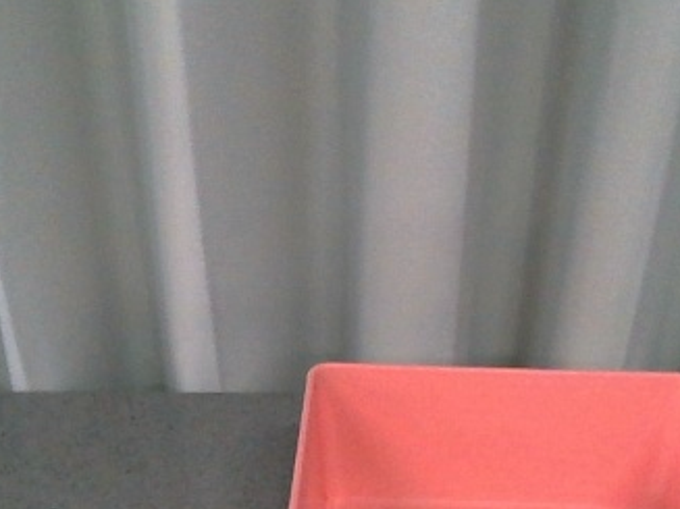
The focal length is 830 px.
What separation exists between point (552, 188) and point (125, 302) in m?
0.352

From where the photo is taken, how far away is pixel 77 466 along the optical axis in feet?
1.892

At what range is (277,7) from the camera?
1.881ft

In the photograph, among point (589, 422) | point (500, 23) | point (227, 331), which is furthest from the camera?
point (227, 331)

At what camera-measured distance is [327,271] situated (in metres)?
0.664

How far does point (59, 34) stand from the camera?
58.9 cm

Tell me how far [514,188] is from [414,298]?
0.368ft

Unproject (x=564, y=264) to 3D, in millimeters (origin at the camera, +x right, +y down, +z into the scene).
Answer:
(175, 9, 653)

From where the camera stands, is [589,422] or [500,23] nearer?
[589,422]

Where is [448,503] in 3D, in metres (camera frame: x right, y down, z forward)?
(0.072, 0.166, 0.536)

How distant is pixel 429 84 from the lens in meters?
0.577

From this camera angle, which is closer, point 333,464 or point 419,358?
point 333,464

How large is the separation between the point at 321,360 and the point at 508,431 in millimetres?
219

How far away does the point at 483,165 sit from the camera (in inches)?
23.98

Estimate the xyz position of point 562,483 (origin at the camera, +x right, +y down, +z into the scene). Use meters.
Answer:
(0.146, 0.150, 0.530)

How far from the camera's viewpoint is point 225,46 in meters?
0.571

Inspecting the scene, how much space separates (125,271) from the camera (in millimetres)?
672

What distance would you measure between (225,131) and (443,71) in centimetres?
15.5

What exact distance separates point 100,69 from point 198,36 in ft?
0.302

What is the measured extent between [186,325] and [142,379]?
87 mm

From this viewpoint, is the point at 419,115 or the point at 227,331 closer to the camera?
the point at 419,115

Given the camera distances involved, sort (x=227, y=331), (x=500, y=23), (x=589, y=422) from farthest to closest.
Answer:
(x=227, y=331) > (x=500, y=23) > (x=589, y=422)

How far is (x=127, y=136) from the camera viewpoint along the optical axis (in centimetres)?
62.3
